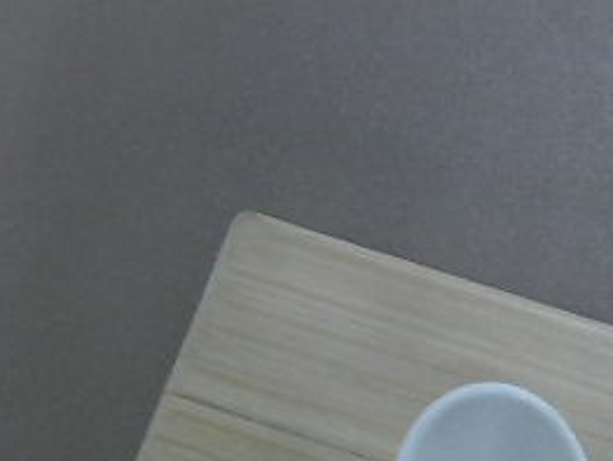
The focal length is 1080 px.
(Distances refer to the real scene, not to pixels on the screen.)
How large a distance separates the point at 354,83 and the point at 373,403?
8.1 centimetres

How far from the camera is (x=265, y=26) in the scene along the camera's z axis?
255 mm

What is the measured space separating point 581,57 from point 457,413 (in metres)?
0.109

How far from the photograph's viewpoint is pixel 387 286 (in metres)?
0.211

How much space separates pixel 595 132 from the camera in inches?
9.59

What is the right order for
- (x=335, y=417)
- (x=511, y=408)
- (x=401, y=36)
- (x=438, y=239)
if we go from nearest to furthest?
(x=511, y=408) → (x=335, y=417) → (x=438, y=239) → (x=401, y=36)

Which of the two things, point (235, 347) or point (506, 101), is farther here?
point (506, 101)

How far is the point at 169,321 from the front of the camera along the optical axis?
0.738 feet

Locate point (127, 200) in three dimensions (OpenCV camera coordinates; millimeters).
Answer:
(-38, -6, 237)

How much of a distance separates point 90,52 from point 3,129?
26mm

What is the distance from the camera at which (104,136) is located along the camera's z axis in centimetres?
24.3

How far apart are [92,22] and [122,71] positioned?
15 mm

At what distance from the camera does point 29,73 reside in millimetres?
249

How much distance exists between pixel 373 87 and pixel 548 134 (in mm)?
41

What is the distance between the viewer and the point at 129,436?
215 millimetres

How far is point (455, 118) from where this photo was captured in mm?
245

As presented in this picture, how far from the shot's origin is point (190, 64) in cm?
25.1

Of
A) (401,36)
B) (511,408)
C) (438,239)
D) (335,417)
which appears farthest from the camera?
(401,36)

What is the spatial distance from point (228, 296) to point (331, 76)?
6.5cm

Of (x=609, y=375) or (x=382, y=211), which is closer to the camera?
(x=609, y=375)

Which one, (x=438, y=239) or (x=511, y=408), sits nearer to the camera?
(x=511, y=408)

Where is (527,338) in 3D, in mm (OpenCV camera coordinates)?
(43, 21, 207)

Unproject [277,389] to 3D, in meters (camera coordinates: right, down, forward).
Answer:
(-0.006, 0.030, 0.202)
